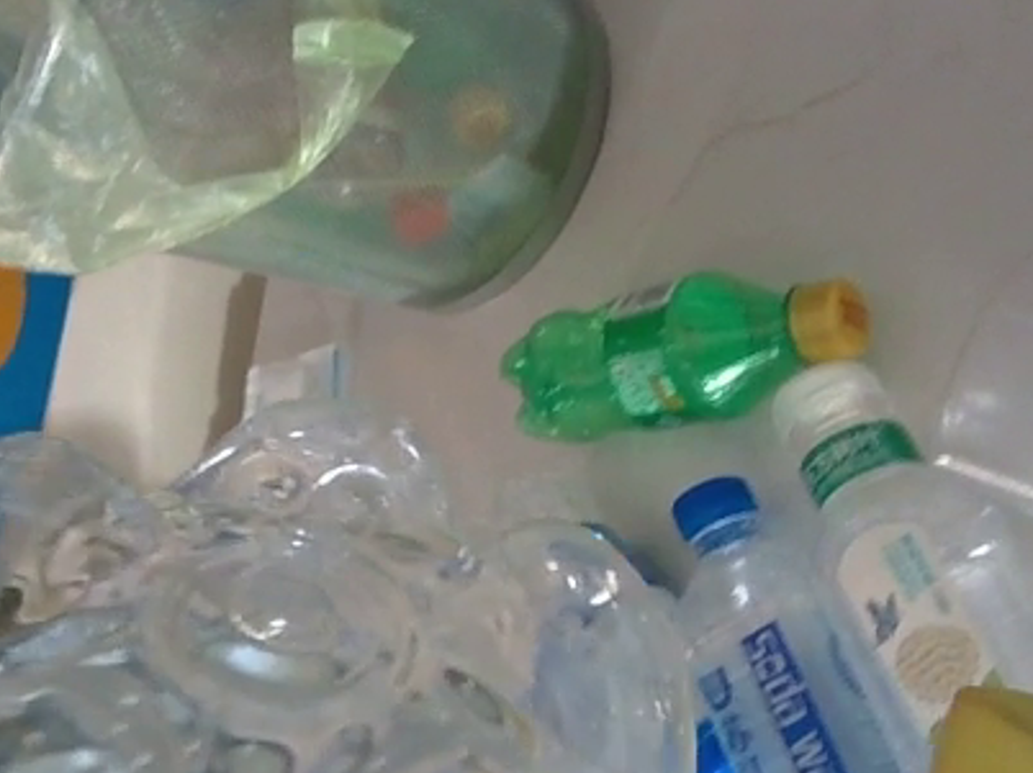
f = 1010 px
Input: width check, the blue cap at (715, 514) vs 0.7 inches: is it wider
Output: yes
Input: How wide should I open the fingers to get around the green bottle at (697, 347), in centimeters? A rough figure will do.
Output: 5 centimeters
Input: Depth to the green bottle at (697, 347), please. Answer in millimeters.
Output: 389 millimeters
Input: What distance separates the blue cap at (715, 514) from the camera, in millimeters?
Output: 386 millimeters
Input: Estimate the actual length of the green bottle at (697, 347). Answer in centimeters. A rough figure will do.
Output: 16 centimeters
